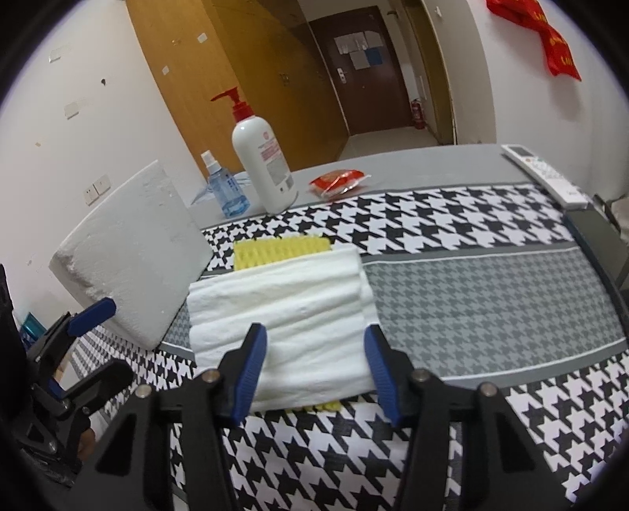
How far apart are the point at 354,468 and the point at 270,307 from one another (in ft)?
0.359

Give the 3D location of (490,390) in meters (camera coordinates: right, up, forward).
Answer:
(0.062, -0.043, 0.060)

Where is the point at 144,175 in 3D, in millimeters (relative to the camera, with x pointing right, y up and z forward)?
(-200, 108, 214)

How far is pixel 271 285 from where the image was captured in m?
0.139

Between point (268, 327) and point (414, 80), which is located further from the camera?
point (414, 80)

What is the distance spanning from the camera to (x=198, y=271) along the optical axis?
29.7cm

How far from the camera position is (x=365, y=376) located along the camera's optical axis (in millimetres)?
116

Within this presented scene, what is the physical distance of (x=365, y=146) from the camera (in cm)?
278.6

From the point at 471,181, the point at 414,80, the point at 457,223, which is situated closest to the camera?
the point at 457,223

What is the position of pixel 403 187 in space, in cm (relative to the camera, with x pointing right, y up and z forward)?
(11.7, 10.5, 29.1)

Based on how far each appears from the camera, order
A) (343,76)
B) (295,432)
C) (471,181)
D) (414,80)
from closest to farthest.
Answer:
(295,432)
(471,181)
(414,80)
(343,76)

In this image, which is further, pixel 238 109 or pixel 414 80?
pixel 414 80

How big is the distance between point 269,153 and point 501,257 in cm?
30.3

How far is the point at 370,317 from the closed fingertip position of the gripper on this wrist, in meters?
0.031

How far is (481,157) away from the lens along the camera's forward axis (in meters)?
0.292

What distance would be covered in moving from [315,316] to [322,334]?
0.036 feet

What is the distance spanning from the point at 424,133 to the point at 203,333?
11.338 ft

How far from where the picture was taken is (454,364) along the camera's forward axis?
124 mm

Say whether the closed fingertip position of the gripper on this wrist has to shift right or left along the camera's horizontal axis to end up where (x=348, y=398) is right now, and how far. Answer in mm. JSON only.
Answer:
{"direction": "right", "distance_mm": 20}

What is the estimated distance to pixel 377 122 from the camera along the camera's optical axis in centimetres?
310.2

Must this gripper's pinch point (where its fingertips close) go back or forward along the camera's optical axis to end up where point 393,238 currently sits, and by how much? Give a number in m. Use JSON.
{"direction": "forward", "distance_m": 0.097}

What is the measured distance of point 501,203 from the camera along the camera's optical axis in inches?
8.14

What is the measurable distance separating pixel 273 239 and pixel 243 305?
0.048 meters

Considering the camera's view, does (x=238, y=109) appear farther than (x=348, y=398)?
Yes

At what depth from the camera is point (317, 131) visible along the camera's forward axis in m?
2.094

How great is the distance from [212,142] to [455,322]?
1665 millimetres

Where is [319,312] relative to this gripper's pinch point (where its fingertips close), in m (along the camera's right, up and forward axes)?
(0.001, 0.011, 0.003)
